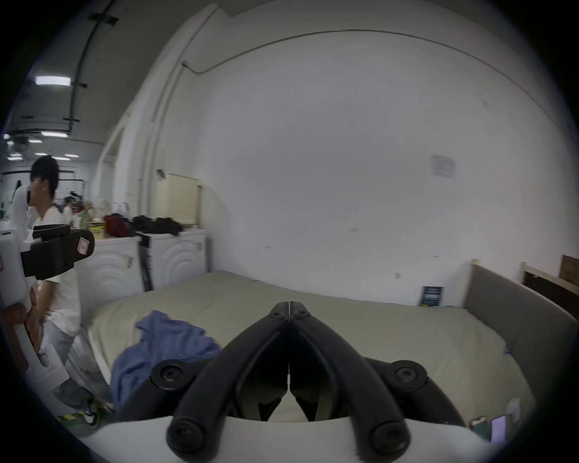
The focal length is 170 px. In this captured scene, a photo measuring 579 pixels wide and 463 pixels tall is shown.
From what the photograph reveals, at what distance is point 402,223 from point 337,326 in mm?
779

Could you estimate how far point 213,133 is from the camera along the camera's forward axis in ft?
5.14

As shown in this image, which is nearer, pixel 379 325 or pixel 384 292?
pixel 379 325

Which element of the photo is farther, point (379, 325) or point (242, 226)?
point (242, 226)

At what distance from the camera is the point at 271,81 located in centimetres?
130.4

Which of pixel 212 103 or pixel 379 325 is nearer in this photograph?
pixel 379 325

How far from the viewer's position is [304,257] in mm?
1253

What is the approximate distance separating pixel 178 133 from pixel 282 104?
1.50 m

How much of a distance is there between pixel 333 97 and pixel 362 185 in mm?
811

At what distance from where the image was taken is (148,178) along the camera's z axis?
1517mm

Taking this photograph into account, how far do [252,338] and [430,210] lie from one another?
1.31 meters

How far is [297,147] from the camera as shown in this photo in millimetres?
1240

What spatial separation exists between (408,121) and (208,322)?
1824 mm

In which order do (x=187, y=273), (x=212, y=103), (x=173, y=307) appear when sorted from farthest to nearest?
(x=212, y=103), (x=187, y=273), (x=173, y=307)

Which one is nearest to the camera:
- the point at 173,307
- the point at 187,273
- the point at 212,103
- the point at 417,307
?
the point at 173,307

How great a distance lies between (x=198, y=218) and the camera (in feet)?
5.38

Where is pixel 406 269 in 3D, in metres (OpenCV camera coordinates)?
(0.806, 0.261, 0.987)

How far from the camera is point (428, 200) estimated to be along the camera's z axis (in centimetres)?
91.3

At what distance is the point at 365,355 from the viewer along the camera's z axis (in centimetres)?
53.8

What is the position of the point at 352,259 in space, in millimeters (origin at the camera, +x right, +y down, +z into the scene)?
(436, 189, 1126)

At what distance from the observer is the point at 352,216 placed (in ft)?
3.67

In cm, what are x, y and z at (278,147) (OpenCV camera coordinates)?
(-9.1, -69.1, 129.7)

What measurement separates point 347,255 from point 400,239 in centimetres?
39.0
